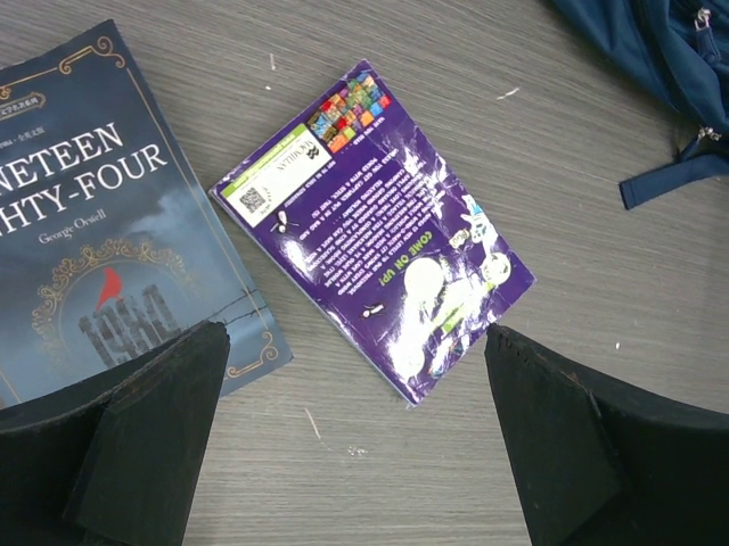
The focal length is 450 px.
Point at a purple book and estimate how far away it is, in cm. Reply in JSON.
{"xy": [376, 222], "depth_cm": 29.2}
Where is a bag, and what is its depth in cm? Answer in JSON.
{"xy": [672, 57], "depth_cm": 32.8}
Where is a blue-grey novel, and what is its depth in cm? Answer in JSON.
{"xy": [91, 216], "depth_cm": 23.8}
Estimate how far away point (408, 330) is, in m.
0.304
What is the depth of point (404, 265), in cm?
30.1
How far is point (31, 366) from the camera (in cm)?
23.4
